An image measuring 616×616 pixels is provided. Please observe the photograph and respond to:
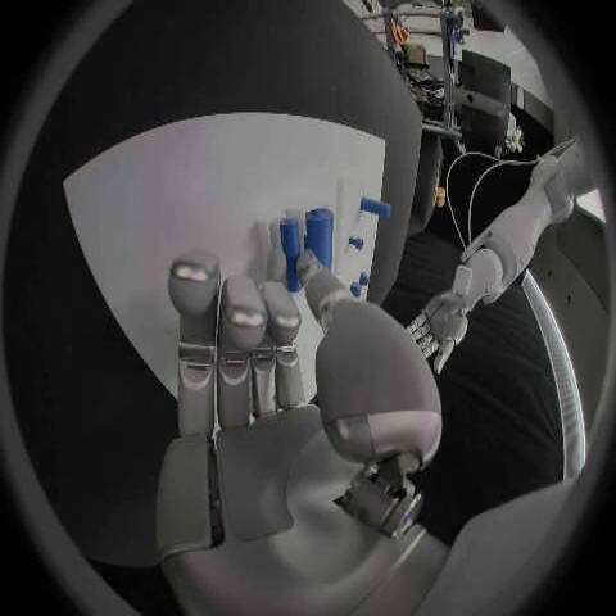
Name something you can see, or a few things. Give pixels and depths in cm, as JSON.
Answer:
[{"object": "pegs", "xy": [308, 243], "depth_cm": 15.0}]

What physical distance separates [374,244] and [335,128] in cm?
22.8

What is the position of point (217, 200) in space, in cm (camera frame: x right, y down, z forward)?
(-5.8, -5.8, 10.1)

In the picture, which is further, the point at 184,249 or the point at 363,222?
the point at 363,222

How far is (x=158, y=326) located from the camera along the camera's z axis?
0.315ft

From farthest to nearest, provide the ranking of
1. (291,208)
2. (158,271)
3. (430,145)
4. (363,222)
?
(430,145) → (363,222) → (291,208) → (158,271)

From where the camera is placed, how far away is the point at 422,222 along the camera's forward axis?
1.117 meters

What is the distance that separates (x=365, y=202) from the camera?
224 millimetres

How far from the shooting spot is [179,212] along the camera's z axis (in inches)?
3.34

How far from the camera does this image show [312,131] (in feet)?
0.432

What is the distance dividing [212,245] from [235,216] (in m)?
0.024

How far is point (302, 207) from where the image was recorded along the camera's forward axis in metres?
0.158

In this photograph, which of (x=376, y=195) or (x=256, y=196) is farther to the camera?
(x=376, y=195)

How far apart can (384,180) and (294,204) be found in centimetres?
25.5

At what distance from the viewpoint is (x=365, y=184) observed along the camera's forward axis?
0.228 meters

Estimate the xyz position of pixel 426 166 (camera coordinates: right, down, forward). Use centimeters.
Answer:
(89.0, -80.8, 88.6)

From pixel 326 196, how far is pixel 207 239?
13.2 centimetres

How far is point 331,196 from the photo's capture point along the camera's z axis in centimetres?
18.3
